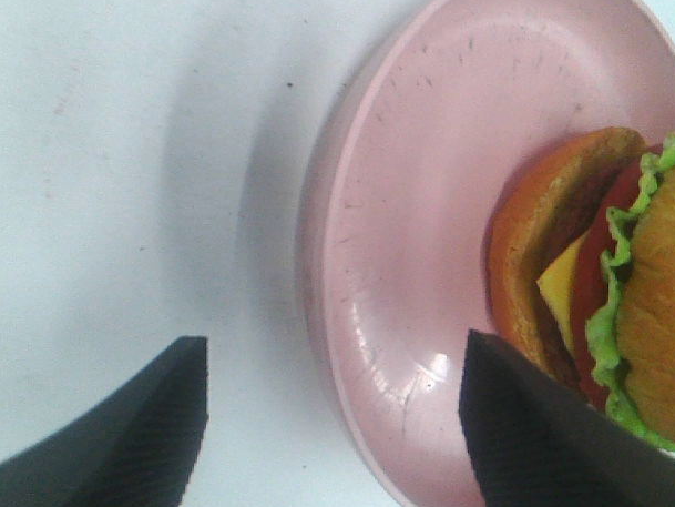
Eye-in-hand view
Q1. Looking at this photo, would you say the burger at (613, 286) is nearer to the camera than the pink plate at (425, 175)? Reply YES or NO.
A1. YES

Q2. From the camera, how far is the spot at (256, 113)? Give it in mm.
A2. Approximately 174 millimeters.

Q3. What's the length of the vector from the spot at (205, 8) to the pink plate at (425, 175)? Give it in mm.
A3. Straight line: 93 millimeters.

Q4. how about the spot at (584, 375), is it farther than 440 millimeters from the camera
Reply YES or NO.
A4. NO

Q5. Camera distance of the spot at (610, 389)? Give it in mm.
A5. Approximately 184 millimeters.

